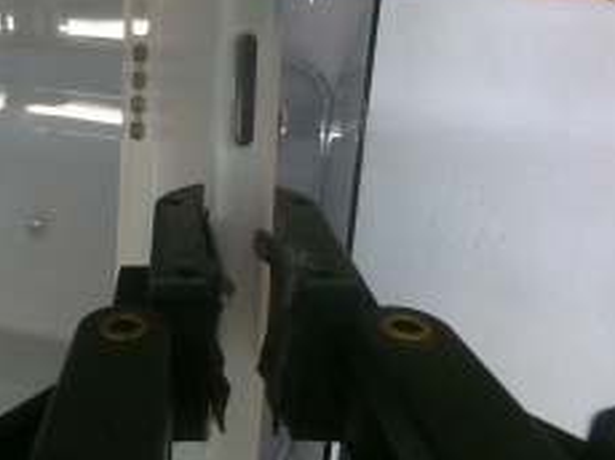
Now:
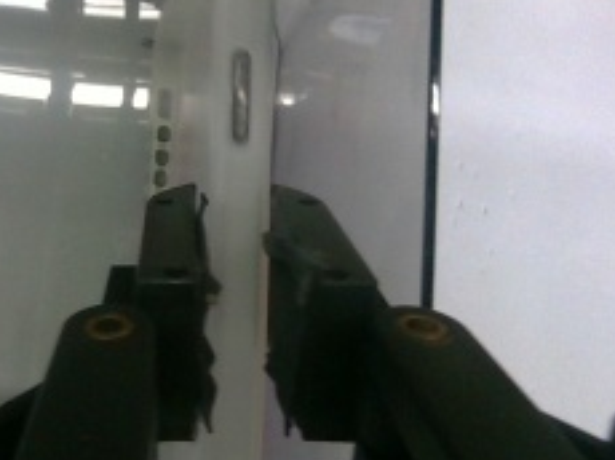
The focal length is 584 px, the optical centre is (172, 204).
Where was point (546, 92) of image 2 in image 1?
[563, 139]
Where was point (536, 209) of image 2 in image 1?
[549, 237]
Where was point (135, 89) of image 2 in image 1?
hidden
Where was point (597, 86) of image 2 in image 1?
[612, 135]
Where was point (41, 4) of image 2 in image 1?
hidden
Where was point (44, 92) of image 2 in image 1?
hidden
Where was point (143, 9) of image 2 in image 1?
hidden
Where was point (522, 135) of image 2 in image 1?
[539, 174]
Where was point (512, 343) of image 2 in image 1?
[522, 347]
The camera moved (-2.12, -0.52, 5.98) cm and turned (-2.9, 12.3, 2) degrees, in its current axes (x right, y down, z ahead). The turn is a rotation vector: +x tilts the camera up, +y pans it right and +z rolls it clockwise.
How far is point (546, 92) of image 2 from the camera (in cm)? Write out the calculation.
Match in image 1: (563, 139)
Lens distortion: small
Without the rotation = (563, 139) rotated by (2.9, -12.3, -2) degrees = (401, 107)
Shift in x = 401 - 546 = -145 px
Pixels from centre = 401 - 172 = 229 px
Depth = (focal length * move right - pixels from centre * move ahead) / shift = (584 * (-2.12) - 229 * 5.98) / (-145) = (-1238.08 - 1369.42) / (-145) = -2607.5 / (-145) = 18.0 cm
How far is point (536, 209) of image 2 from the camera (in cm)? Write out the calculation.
Match in image 1: (549, 237)
Lens distortion: small
Without the rotation = (549, 237) rotated by (2.9, -12.3, -2) degrees = (391, 196)
Shift in x = 391 - 536 = -145 px
Pixels from centre = 391 - 172 = 219 px
Depth = (focal length * move right - pixels from centre * move ahead) / shift = (584 * (-2.12) - 219 * 5.98) / (-145) = (-1238.08 - 1309.62) / (-145) = -2547.7 / (-145) = 17.6 cm
